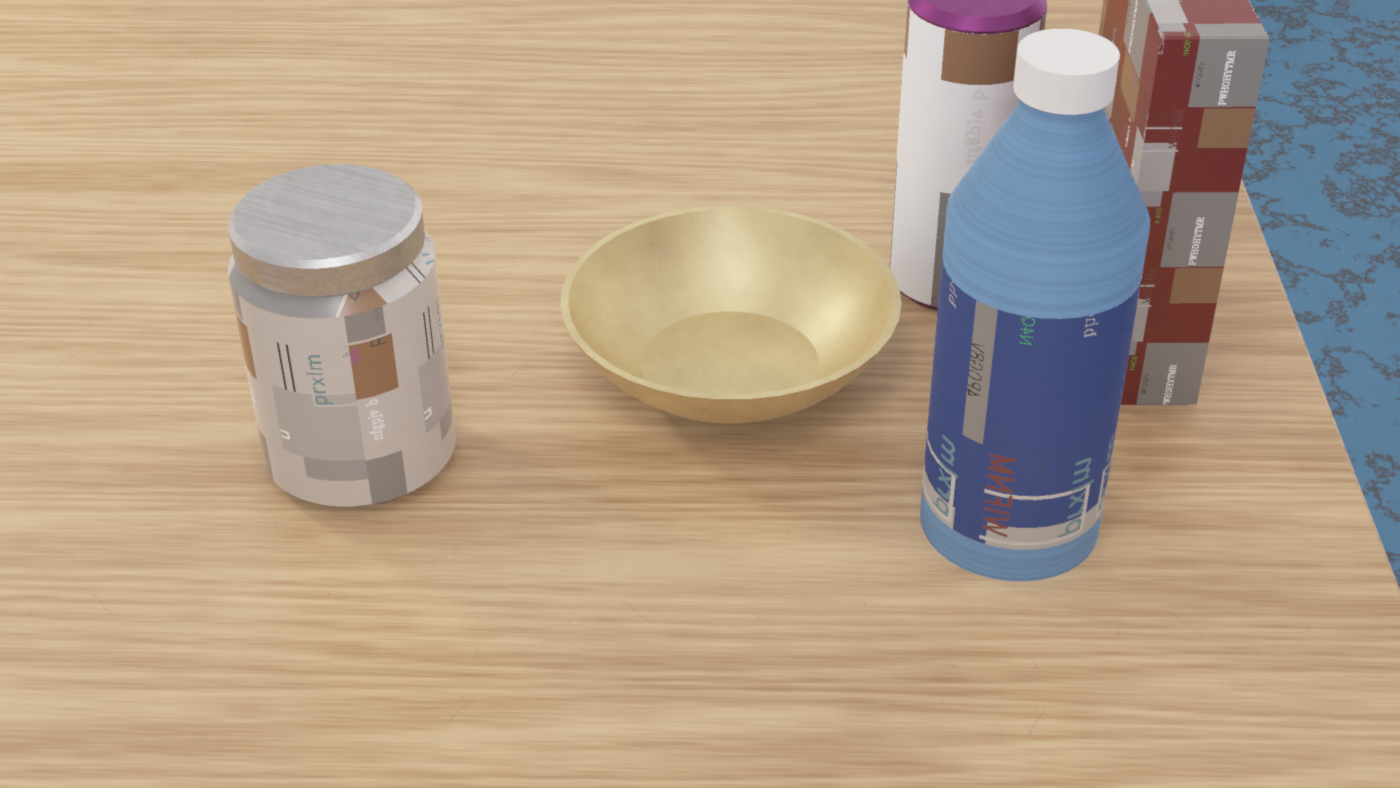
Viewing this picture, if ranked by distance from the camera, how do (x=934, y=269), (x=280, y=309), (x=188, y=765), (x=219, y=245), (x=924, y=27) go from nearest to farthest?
(x=188, y=765)
(x=280, y=309)
(x=924, y=27)
(x=934, y=269)
(x=219, y=245)

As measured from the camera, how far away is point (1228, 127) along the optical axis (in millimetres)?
645

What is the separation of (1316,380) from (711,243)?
0.248 m

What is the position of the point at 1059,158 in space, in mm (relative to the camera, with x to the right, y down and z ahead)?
(108, -71, 557)

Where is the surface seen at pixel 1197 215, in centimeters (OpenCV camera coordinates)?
(17.9, -6.4, 66.7)

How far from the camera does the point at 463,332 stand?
76.2 centimetres

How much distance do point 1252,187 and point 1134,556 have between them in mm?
1741

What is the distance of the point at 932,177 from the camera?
0.732m

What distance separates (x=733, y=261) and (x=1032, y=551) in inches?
7.89

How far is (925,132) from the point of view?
723mm

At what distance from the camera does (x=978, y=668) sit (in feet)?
2.001

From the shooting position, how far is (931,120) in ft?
2.355

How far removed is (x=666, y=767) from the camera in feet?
1.893

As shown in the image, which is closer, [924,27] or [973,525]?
[973,525]

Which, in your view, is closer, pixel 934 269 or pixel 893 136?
pixel 934 269

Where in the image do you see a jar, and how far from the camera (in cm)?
(342,334), 62.2 cm

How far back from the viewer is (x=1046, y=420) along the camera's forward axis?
59.9cm

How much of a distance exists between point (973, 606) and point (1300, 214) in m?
1.743

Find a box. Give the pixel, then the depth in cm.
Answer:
[1182,170], 65.6 cm
